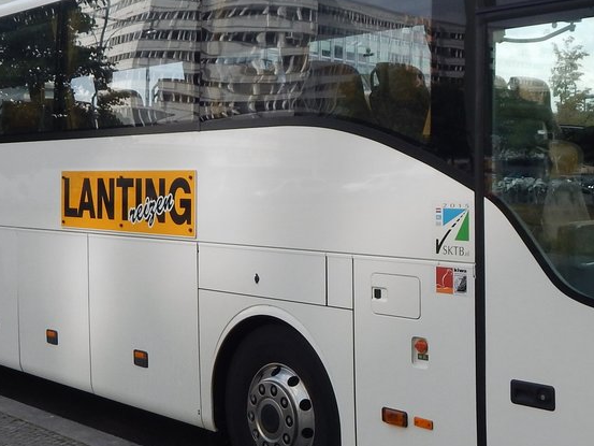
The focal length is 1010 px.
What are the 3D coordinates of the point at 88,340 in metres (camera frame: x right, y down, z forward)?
(-1.52, 0.86, 7.60)

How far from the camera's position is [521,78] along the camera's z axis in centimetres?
443

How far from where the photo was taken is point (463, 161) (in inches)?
183

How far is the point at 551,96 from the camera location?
4.31 metres

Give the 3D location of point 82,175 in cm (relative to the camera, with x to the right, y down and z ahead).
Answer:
(-158, -35, 757)

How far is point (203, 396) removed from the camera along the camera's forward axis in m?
6.45

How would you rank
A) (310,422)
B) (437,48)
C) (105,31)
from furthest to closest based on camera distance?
(105,31) > (310,422) > (437,48)

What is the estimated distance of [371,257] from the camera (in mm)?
5174

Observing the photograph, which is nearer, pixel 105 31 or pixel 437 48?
pixel 437 48

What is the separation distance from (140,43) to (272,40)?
150 centimetres

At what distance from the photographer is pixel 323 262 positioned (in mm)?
5482

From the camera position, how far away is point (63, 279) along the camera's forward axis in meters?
7.85

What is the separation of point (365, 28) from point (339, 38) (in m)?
0.21

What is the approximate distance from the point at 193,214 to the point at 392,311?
1.88 meters

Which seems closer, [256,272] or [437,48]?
[437,48]

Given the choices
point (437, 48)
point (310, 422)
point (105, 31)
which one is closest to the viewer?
point (437, 48)

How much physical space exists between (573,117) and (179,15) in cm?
330

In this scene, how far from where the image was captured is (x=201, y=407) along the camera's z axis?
255 inches

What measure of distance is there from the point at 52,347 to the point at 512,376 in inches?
181

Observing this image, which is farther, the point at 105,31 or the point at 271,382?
the point at 105,31

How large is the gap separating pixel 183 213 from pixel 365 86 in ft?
6.02

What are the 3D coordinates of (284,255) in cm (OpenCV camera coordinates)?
(-7, 18, 577)

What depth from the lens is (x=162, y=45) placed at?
269 inches
